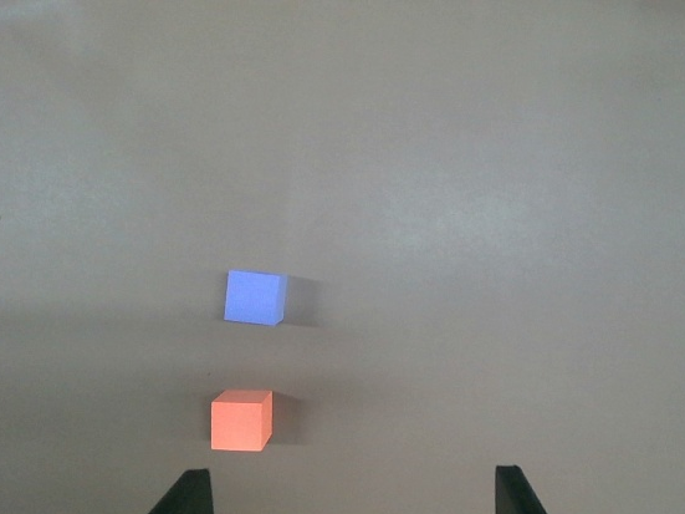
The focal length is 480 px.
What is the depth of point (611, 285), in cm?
63.2
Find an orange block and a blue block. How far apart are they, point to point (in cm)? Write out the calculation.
Orange block: at (240, 411), depth ≈ 58.5 cm
Blue block: at (256, 293), depth ≈ 56.2 cm
Offset across the image ≈ 14.6 cm
Depth offset = 58.5 − 56.2 = 2.3 cm
Distance = √(offset across the image² + depth offset²) = √(14.6² + 2.3²) = 14.8 cm
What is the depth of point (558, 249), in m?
0.626
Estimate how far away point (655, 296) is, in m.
0.634
